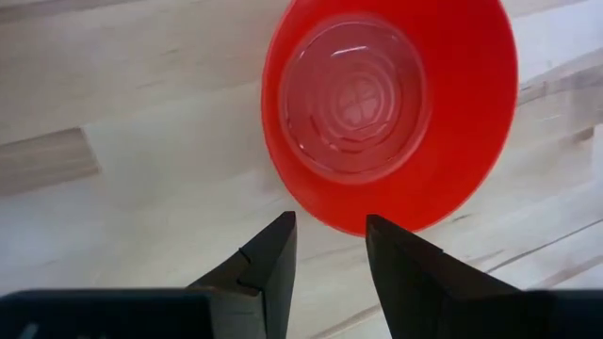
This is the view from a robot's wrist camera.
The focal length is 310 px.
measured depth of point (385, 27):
161 mm.
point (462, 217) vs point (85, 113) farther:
Point (462, 217).
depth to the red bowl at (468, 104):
158 mm.
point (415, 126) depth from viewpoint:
180 mm.
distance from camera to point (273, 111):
152 mm.
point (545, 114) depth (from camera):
218 mm.
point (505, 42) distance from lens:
136 mm.
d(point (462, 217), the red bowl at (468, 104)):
94 mm.
